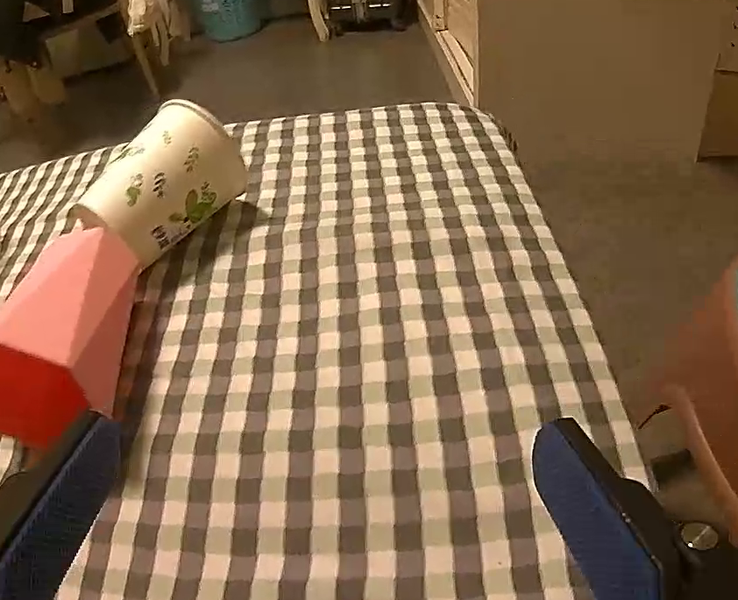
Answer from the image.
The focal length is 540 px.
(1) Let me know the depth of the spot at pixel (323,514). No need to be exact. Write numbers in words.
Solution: One hundred seventy-eight millimetres.
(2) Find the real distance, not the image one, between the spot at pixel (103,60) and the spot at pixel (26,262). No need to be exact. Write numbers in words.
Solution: Two thousand one hundred fifty-seven millimetres.
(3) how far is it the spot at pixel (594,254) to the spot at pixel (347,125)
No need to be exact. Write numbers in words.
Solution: Eight hundred four millimetres.
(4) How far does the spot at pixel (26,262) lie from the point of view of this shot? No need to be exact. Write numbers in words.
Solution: Three hundred one millimetres.
